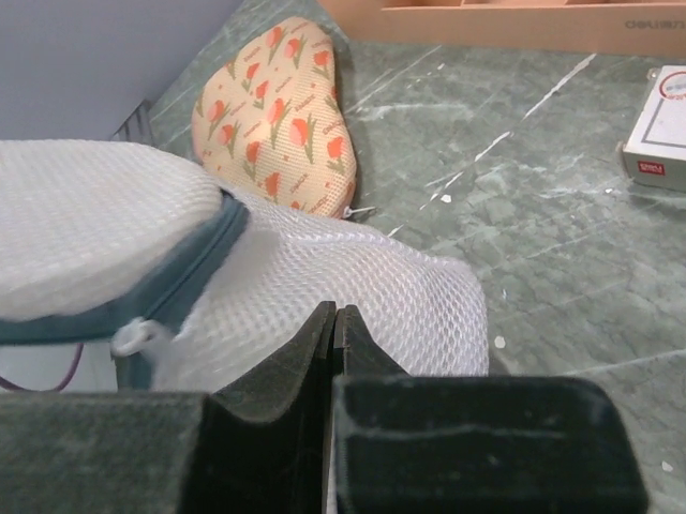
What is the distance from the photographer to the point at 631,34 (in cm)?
27.4

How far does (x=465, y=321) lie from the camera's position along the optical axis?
177 millimetres

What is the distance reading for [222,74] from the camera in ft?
1.736

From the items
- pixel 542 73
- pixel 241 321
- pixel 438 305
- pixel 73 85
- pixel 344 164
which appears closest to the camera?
pixel 241 321

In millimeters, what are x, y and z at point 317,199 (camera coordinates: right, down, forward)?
(-20, -47, 379)

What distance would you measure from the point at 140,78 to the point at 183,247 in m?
0.667

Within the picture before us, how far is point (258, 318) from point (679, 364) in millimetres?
203

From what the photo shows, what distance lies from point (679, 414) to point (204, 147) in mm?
455

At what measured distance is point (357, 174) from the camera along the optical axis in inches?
15.65

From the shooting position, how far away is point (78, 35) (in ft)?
2.090

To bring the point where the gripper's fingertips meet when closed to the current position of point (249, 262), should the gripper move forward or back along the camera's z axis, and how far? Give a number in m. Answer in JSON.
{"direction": "forward", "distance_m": 0.019}

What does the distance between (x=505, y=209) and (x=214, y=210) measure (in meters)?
0.206

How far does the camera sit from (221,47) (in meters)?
0.651

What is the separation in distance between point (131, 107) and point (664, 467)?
0.788 m

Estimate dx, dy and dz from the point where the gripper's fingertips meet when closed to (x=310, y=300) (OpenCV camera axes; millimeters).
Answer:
(-10, -3, 11)

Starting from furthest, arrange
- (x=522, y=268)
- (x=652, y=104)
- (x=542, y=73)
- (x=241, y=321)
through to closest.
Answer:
(x=542, y=73) > (x=522, y=268) > (x=652, y=104) > (x=241, y=321)

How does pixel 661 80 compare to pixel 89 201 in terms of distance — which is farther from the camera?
pixel 661 80

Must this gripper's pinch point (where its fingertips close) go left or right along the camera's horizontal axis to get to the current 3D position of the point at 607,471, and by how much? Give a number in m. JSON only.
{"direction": "right", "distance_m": 0.018}

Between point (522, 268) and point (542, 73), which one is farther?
point (542, 73)

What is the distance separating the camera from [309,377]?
0.086 metres

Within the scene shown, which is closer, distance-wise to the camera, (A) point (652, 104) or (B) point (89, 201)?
(B) point (89, 201)

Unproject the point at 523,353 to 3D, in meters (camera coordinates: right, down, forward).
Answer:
(0.104, 0.056, 0.263)

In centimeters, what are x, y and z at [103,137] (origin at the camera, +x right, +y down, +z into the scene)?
(-38.6, -19.3, 75.6)

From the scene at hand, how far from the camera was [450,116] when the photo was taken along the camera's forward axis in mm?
360

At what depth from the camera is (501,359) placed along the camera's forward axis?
0.270 m

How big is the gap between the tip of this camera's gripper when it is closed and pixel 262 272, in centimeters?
3.5

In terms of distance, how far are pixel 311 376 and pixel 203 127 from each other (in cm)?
47.3
